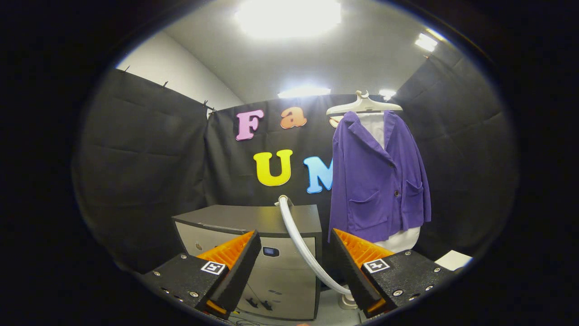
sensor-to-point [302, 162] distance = 112.1 centimeters
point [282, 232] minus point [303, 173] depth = -77.9 centimeters
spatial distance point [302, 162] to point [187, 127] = 103.0 centimeters
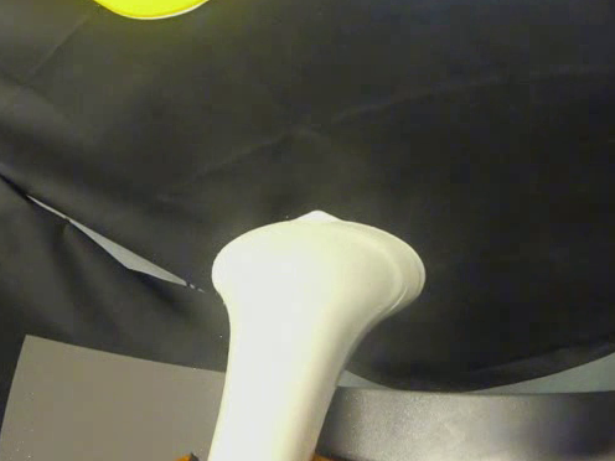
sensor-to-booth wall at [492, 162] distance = 50.8 centimeters
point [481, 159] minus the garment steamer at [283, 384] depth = 38.9 centimeters
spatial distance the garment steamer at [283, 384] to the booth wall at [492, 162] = 49.4 centimeters
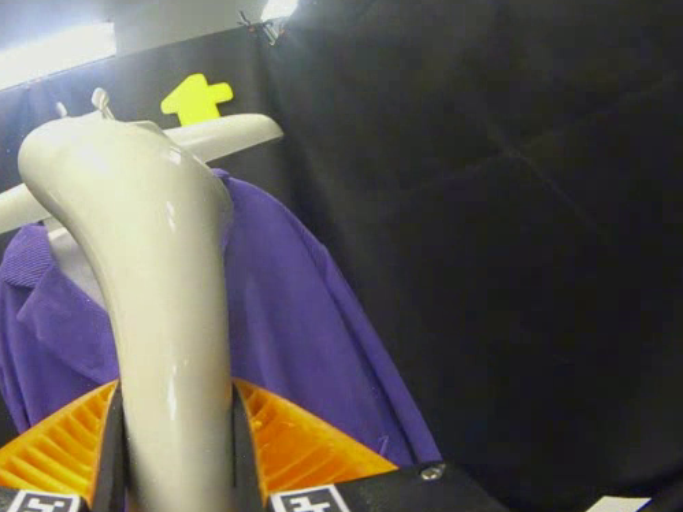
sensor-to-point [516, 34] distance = 56.2 centimeters
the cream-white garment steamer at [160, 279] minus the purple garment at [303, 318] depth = -27.9 centimeters
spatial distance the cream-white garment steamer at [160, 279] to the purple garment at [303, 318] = 28.4 centimeters
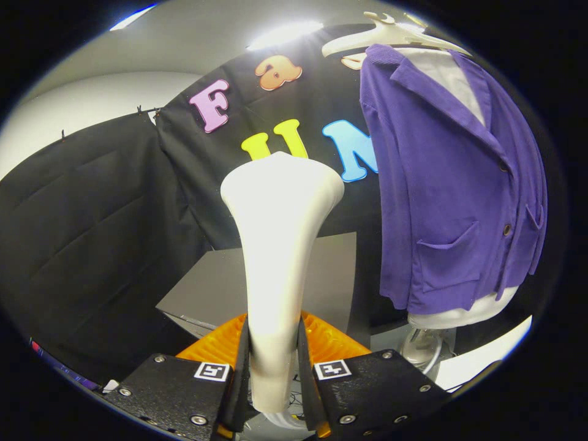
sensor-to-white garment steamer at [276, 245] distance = 11.7 centimeters
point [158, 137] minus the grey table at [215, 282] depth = 46.8 centimeters
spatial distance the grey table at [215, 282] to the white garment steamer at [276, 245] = 42.8 centimeters
